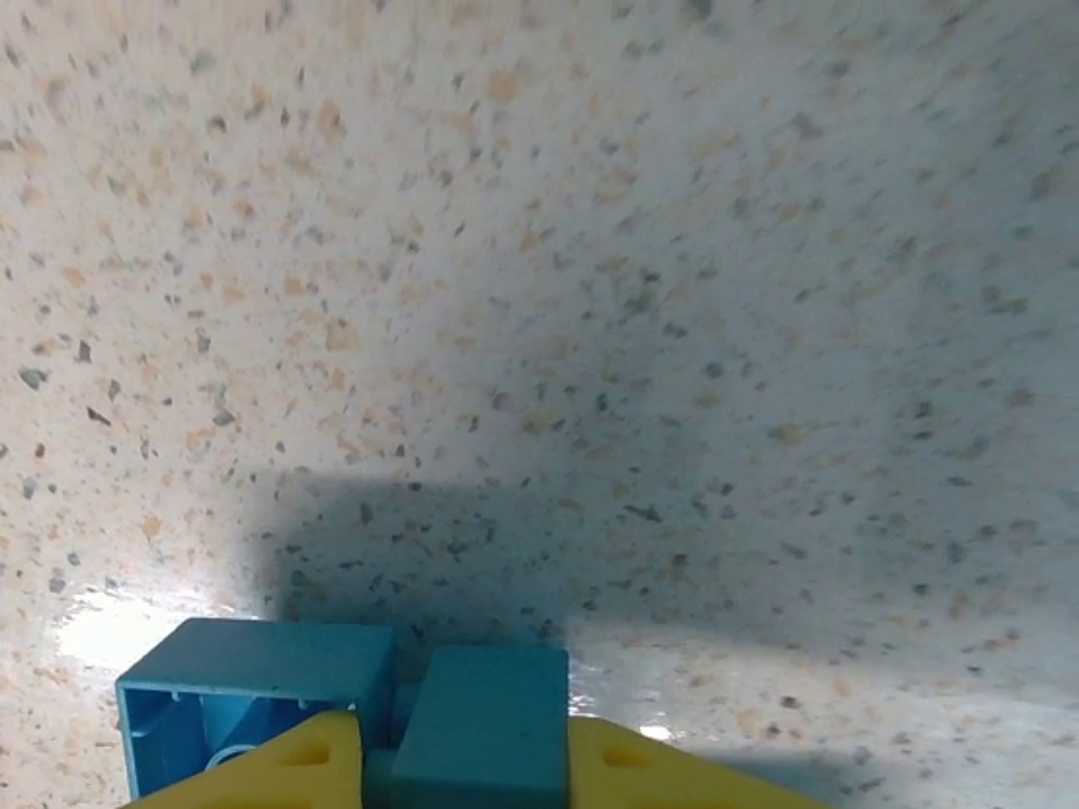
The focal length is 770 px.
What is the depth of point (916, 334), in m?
0.103
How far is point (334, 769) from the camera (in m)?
0.076
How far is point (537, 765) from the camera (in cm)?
8.0
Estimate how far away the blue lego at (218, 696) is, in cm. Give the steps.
Real size ≈ 3.6 cm
Edge pixels: (121, 716), (393, 661)
Apparent size = √((393 - 121)² + (716 - 661)²) = 278 px
Depth = focal length · real size / apparent size = 770 · 3.6 / 278 = 10.0 cm
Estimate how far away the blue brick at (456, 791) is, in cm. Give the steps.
Real size ≈ 1.8 cm
Edge pixels: (391, 791), (566, 791)
Apparent size = 566 - 391 = 175 px
Depth = focal length · real size / apparent size = 770 · 1.8 / 175 = 7.9 cm
